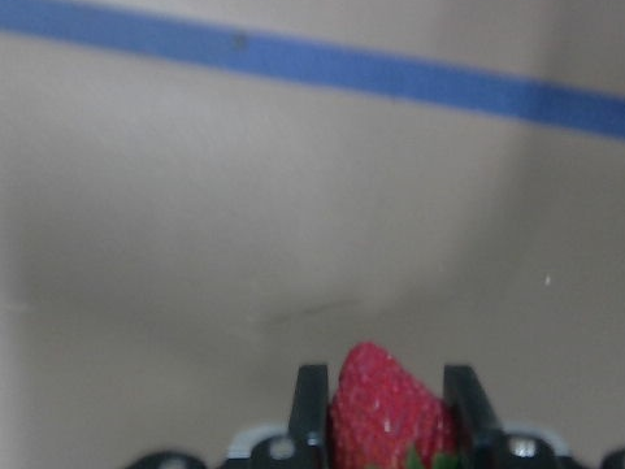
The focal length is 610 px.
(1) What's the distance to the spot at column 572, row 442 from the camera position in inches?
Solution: 6.7
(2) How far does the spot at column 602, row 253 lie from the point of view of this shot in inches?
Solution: 6.1
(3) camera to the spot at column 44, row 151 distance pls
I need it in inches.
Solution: 6.0
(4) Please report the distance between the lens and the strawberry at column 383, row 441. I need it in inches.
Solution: 5.2
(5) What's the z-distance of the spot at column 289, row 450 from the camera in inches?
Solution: 4.4
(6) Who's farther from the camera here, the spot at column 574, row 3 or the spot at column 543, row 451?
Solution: spot at column 574, row 3
